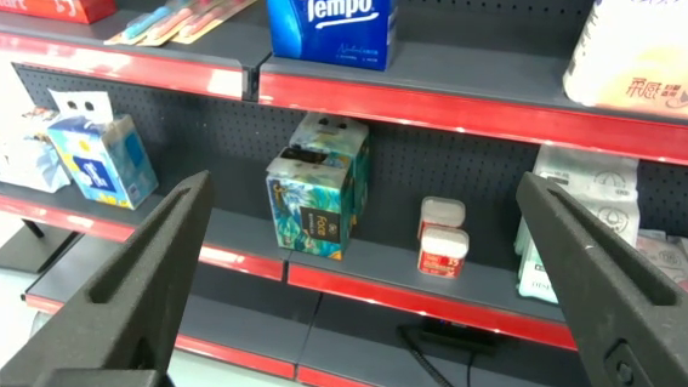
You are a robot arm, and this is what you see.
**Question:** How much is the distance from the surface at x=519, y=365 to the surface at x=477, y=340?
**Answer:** Estimated: 4.3 in.

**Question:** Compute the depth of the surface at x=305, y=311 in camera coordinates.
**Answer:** I'd say 41.0 in.

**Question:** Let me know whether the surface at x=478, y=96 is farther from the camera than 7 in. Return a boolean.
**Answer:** True

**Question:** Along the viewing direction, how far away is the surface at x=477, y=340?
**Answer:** It's roughly 39.5 in from the lens.

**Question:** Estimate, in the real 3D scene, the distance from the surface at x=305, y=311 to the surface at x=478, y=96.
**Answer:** Roughly 30.1 in in a straight line.

